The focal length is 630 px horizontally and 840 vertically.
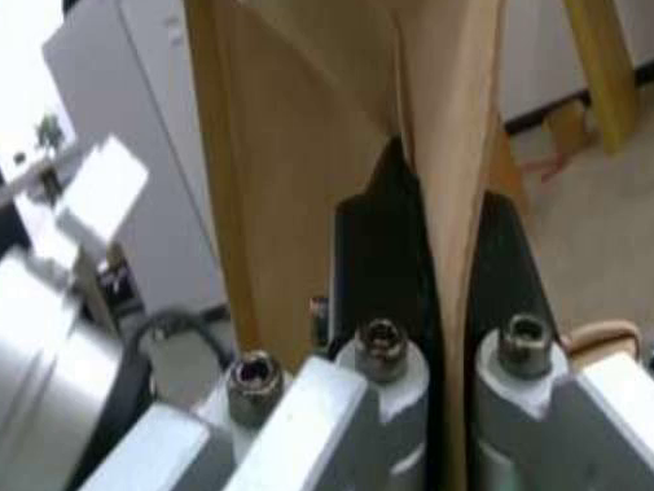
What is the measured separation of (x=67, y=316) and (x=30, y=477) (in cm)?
4.8

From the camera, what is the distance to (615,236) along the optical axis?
1328mm

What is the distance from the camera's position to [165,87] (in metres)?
2.293

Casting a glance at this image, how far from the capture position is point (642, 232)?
127.7cm

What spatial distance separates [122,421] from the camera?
0.269 metres

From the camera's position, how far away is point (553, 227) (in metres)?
1.534

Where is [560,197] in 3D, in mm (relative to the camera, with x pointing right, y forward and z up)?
(626, 1656, 98)

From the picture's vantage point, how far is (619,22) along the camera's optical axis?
6.555 feet

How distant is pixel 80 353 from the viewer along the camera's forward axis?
0.866 feet

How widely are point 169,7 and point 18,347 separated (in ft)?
7.230

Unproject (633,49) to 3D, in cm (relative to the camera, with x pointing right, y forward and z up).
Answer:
(101.5, 200.0, 48.5)

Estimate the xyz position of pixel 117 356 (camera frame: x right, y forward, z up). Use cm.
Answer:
(-8.8, 27.4, -3.5)

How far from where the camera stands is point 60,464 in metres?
0.259

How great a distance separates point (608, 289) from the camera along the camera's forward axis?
46.62 inches

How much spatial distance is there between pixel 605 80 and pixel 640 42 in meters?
0.426

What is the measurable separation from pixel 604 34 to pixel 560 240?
609mm
